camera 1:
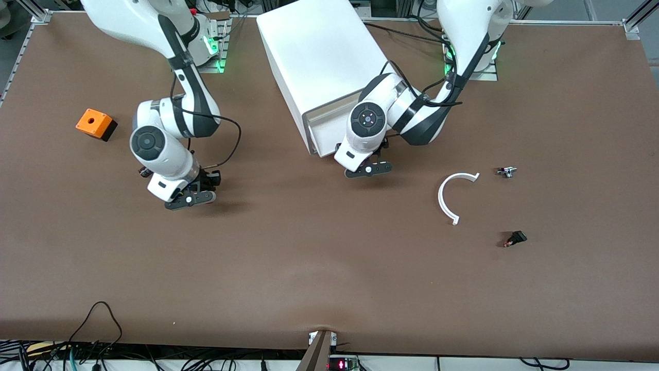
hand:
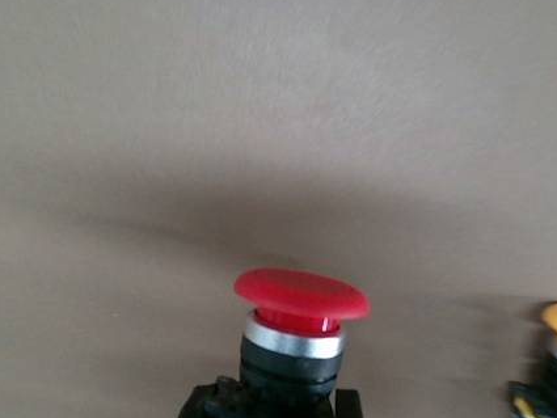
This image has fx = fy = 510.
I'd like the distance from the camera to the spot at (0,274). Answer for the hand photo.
21.8 centimetres
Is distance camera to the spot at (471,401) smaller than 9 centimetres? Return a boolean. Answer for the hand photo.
False
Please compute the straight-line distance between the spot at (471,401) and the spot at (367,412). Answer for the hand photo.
4.7 centimetres
